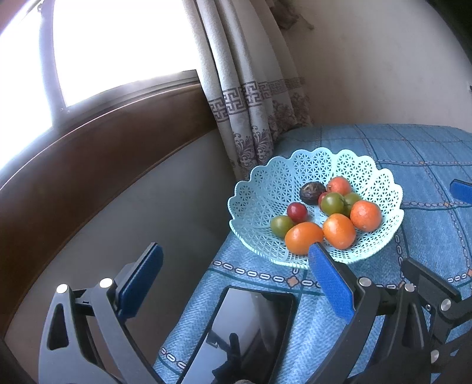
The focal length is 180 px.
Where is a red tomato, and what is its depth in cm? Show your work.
Position in the image: (297, 212)
Endpoints: (286, 212), (307, 212)
Span in the image = 307 - 286 = 21 px
Actual span ≈ 2.7 cm
Distance from the camera = focal length · actual span / span in the image = 180 · 2.7 / 21 = 23.1 cm
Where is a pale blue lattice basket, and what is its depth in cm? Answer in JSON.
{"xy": [274, 184], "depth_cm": 28.5}
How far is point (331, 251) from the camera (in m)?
0.171
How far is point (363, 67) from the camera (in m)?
0.698
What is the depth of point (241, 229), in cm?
20.1
